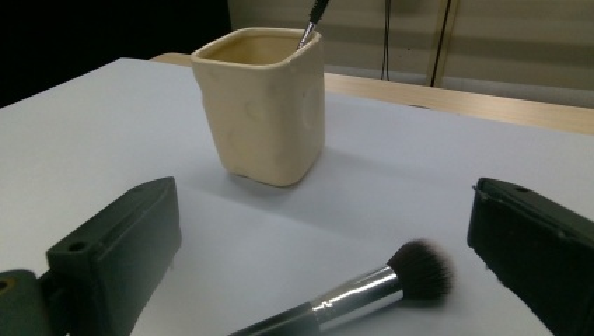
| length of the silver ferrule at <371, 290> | 5.0 centimeters |
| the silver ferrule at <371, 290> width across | 1.8 centimeters |
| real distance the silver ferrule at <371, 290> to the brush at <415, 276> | 2.6 centimeters |
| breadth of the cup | 9.5 centimeters |
